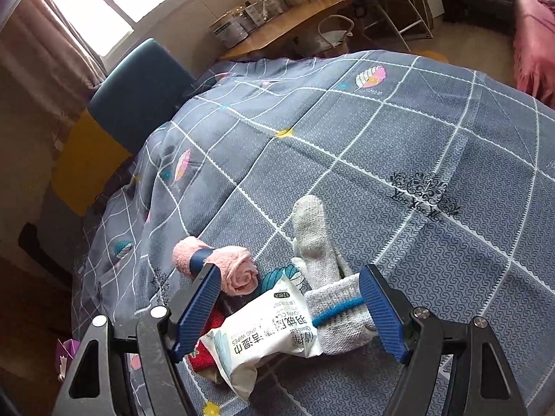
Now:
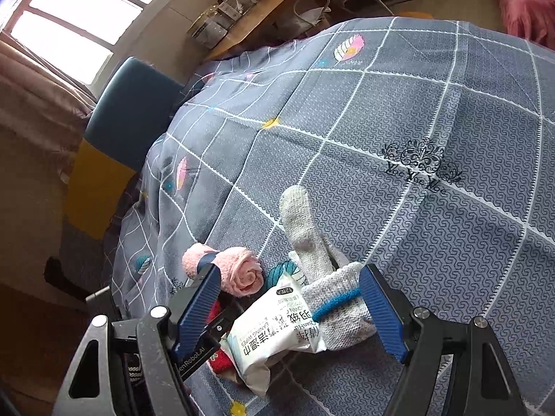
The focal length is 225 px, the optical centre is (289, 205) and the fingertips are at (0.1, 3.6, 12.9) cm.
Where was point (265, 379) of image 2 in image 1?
[252, 380]
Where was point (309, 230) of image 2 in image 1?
[321, 238]
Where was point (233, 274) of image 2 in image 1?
[231, 273]
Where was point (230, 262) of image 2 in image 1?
[229, 259]
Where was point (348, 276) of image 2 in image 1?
[354, 285]
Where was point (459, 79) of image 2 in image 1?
[468, 124]
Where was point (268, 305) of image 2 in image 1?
[265, 307]
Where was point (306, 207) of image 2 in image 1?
[321, 217]
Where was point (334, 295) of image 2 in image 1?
[340, 301]
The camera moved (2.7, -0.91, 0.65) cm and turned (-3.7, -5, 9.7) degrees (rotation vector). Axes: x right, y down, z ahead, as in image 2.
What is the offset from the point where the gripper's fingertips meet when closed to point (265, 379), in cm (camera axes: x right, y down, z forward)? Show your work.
Same point in image 1: (252, 380)
Lens distortion: too large to triangulate
Depth by eye ≈ 15.3 cm
Right of the camera ≈ -2.0 cm
Down from the camera ≈ 15.2 cm
From the fingertips = (right, down, depth) - fingertips = (-2.0, 15.2, 15.3) - (0.1, 3.6, 12.9) = (-2.1, 11.6, 2.4) cm
Between the fingers? no
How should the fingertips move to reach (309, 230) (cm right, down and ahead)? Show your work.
Same point in image 1: (321, 238)
Lens distortion: small
Corrected for the turn = (321, 238) rotated by (3.7, 5, -9.7) degrees = (345, 216)
Parallax in x = 345 - 309 = 36 px
Pixels from centre = 345 - 289 = 56 px
Depth = (focal length × move right - pixels from centre × move ahead) / parallax = (225 × 2.7 - 56 × 0.65) / 36 = (607.5 - 36.4) / 36 = 571.1 / 36 = 15.9 cm
Right of the camera = (x - centre x) × depth / focal length = (309 - 289) × 15.9 / 225 = 1.4 cm
Down from the camera = (y - centre y) × depth / focal length = (230 - 205) × 15.9 / 225 = 1.8 cm
From the fingertips = (right, down, depth) - fingertips = (1.4, 1.8, 15.9) - (0.1, 3.6, 12.9) = (1.3, -1.8, 3.0) cm
Between the fingers? no
